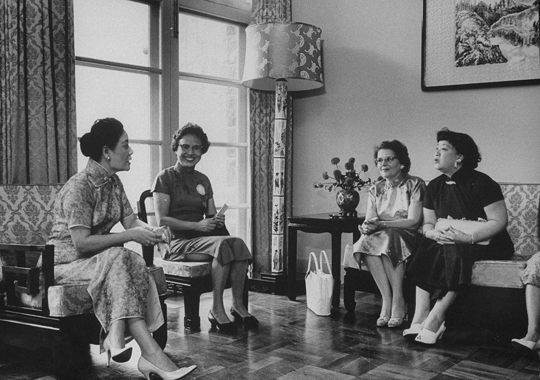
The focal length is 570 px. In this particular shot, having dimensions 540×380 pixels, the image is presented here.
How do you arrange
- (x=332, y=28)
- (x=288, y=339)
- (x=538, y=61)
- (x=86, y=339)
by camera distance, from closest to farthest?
(x=86, y=339)
(x=288, y=339)
(x=538, y=61)
(x=332, y=28)

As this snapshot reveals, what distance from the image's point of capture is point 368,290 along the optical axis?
3.60 m

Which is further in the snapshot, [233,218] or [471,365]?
[233,218]

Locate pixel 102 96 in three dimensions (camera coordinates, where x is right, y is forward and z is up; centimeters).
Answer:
(-113, 386, 63)

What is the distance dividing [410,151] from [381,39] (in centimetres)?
92

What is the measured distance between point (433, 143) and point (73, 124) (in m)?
2.49

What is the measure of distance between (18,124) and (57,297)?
1.31 meters

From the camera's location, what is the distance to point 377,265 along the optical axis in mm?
3428

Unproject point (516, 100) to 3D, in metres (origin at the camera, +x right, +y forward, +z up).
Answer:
(1.64, 3.83, 0.60)

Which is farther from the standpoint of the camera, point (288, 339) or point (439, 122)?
point (439, 122)

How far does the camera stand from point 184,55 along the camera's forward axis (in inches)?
174

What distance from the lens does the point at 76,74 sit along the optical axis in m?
3.71

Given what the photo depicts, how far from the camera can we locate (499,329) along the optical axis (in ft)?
10.0

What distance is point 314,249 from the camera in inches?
194

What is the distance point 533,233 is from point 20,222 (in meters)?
2.92

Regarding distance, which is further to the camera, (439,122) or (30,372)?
(439,122)

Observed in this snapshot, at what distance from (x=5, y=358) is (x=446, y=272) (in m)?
2.26

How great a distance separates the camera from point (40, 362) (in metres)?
2.70

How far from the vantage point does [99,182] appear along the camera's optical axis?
105 inches

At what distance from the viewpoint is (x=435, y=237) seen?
10.6 ft

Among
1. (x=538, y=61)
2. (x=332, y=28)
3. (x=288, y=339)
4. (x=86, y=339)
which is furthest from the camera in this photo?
(x=332, y=28)

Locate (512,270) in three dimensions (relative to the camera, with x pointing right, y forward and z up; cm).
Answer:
(126, 298, -42)

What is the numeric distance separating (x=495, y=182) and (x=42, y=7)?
2.77 meters
